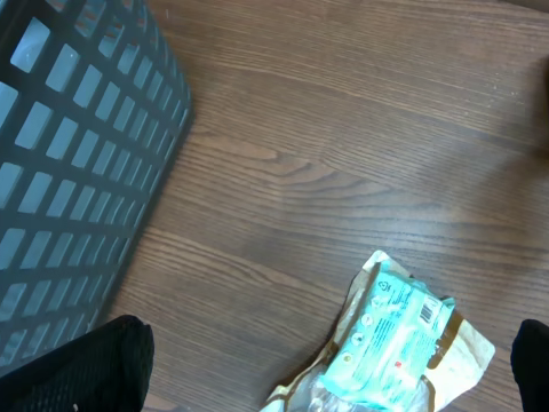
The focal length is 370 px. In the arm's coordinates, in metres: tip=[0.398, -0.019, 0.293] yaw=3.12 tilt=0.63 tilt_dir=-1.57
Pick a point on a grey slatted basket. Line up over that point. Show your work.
Grey slatted basket: at (76, 113)
Going straight down, the gripper lands at: (328, 289)
Offset right in the image ≈ -0.158 m
Offset up in the image ≈ 0.114 m
Image right, in the arm's axes = (cos(yaw), sin(yaw)) = (cos(3.12), sin(3.12)) = (-1.000, 0.022)
Image up, in the arm's axes = (-sin(yaw), cos(yaw)) = (-0.022, -1.000)
Move = offset right × image right + offset up × image up = -0.158 × (-1.000, 0.022) + 0.114 × (-0.022, -1.000) = (0.155, -0.117) m
New position = tip + move = (0.398, -0.019) + (0.155, -0.117) = (0.553, -0.136) m
Distance to move = √(0.155² + (-0.117)²) = 0.194 m
Lined up before the move (within 0.02 m)? 0.194 ≥ 0.02, so no
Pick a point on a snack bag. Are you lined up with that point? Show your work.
Snack bag: at (406, 355)
Going straight down, the gripper lands at: (328, 289)
Offset right in the image ≈ 0.071 m
Offset up in the image ≈ -0.056 m
Image right, in the arm's axes = (cos(yaw), sin(yaw)) = (cos(3.12), sin(3.12)) = (-1.000, 0.022)
Image up, in the arm's axes = (-sin(yaw), cos(yaw)) = (-0.022, -1.000)
Move = offset right × image right + offset up × image up = 0.071 × (-1.000, 0.022) + (-0.056) × (-0.022, -1.000) = (-0.070, 0.058) m
New position = tip + move = (0.398, -0.019) + (-0.070, 0.058) = (0.328, 0.039) m
Distance to move = √((-0.070)² + 0.058²) = 0.091 m
Lined up (within 0.02 m)? 0.091 ≥ 0.02, so no
